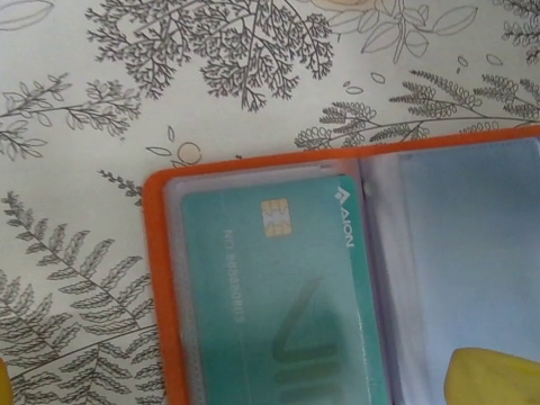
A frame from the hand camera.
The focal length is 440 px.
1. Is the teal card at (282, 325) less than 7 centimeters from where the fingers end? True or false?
true
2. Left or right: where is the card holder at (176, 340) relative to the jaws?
left
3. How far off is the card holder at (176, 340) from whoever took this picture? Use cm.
about 13.1 centimeters
